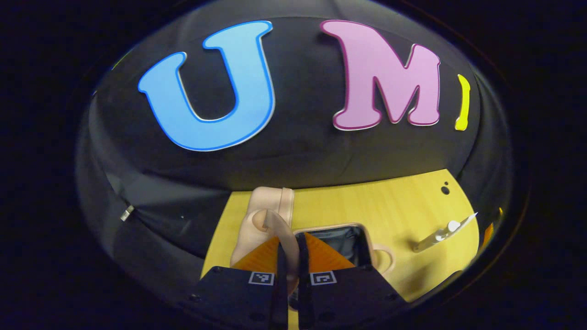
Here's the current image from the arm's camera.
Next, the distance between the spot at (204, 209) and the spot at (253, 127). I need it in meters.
Just about 0.513 metres.
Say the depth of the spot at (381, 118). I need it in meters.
0.276 metres.
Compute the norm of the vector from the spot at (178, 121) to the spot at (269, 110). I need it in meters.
Close to 0.222 metres.
